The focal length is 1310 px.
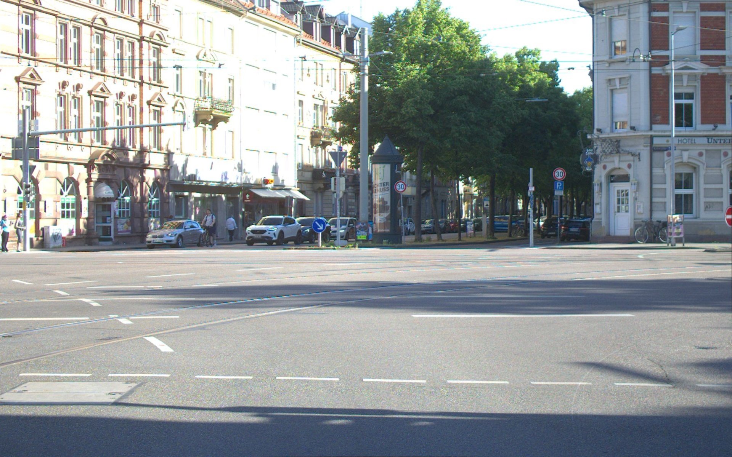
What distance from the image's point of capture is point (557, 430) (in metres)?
8.78

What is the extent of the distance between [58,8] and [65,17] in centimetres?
80

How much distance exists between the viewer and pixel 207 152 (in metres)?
80.0

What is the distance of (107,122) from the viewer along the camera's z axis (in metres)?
68.6

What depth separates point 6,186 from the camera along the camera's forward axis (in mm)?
59033

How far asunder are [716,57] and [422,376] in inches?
1946

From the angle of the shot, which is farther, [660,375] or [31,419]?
[660,375]

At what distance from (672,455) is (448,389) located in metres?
2.86

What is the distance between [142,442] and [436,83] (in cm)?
6148

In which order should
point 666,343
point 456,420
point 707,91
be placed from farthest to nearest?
1. point 707,91
2. point 666,343
3. point 456,420

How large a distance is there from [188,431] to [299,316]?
8316 mm

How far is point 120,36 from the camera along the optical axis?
6983 cm

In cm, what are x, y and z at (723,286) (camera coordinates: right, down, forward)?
(634, 110, 2299)

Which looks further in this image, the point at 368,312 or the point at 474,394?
the point at 368,312

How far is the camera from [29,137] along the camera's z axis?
5874 centimetres

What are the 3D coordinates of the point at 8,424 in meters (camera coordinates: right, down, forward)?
(-2.30, 1.29, 8.48)

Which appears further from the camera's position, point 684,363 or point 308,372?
point 684,363

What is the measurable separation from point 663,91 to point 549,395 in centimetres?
4919

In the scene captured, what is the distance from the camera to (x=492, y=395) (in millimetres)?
10272

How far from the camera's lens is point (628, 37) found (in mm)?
58891

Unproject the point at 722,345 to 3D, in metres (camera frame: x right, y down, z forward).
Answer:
(3.87, 1.30, 14.08)

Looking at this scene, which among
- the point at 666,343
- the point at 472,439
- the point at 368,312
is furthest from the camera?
the point at 368,312

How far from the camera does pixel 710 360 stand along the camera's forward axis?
12.6 m
